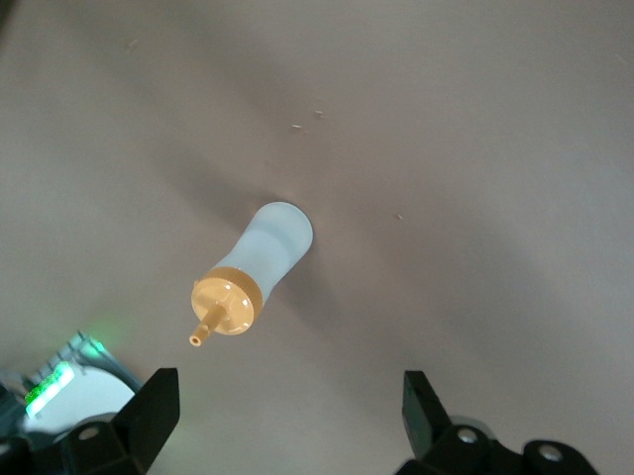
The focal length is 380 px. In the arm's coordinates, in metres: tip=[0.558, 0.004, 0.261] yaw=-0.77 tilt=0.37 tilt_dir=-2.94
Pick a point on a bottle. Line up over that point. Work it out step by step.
Bottle: at (230, 297)
Where the gripper would land: (359, 195)
Error right in the image ≈ -0.083 m
Error up in the image ≈ -0.040 m
Image right, in the arm's axes = (cos(yaw), sin(yaw)) = (cos(-0.77), sin(-0.77)) = (0.718, -0.696)
Image up, in the arm's axes = (-sin(yaw), cos(yaw)) = (0.696, 0.718)
Move = error right × image right + error up × image up = -0.083 × (0.718, -0.696) + (-0.040) × (0.696, 0.718) = (-0.087, 0.029) m
New position = tip + move = (0.558, 0.004) + (-0.087, 0.029) = (0.471, 0.033) m
Length of the move = √((-0.087)² + 0.029²) = 0.092 m
Lined up before moving (within 0.02 m)? 0.092 ≥ 0.02, so no
